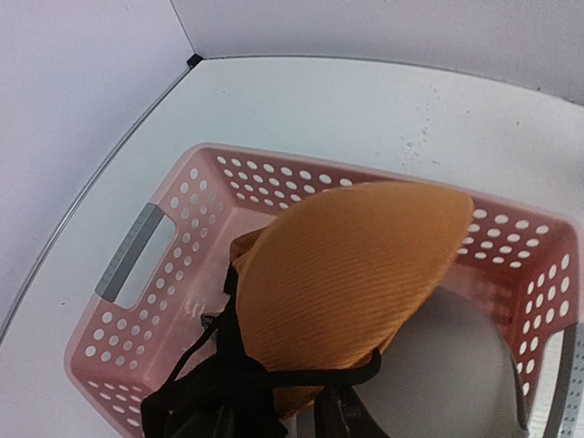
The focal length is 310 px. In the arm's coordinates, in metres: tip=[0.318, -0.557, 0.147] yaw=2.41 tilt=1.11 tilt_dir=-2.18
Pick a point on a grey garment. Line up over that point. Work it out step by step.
Grey garment: at (447, 382)
Spot straight below the gripper: (281, 374)
Offset right in the picture ~ 0.068 m
Offset up in the picture ~ -0.006 m
Picture right, in the arm's axes = (cos(yaw), sin(yaw)) = (cos(2.41), sin(2.41)) = (-0.744, 0.668)
Picture up, in the arm's axes = (-sin(yaw), cos(yaw)) = (-0.668, -0.744)
Move = offset right * picture right + offset up * picture up = 0.068 * (-0.744, 0.668) + (-0.006) * (-0.668, -0.744) = (-0.047, 0.050) m
New position = tip + move = (0.318, -0.557) + (-0.047, 0.050) = (0.271, -0.507) m
Distance to move = sqrt((-0.047)**2 + 0.050**2) = 0.069 m
Lined up before moving (within 0.02 m)? 0.069 >= 0.02, so no
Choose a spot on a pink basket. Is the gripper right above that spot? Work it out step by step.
Pink basket: at (516, 268)
Spot straight below the gripper: (281, 374)
Offset right in the picture ~ 0.151 m
Offset up in the picture ~ 0.064 m
Picture right, in the arm's axes = (cos(yaw), sin(yaw)) = (cos(2.41), sin(2.41)) = (-0.744, 0.668)
Picture up, in the arm's axes = (-sin(yaw), cos(yaw)) = (-0.668, -0.744)
Move = offset right * picture right + offset up * picture up = 0.151 * (-0.744, 0.668) + 0.064 * (-0.668, -0.744) = (-0.155, 0.053) m
New position = tip + move = (0.318, -0.557) + (-0.155, 0.053) = (0.163, -0.504) m
Distance to move = sqrt((-0.155)**2 + 0.053**2) = 0.164 m
Lined up (within 0.02 m)? 0.164 >= 0.02, so no
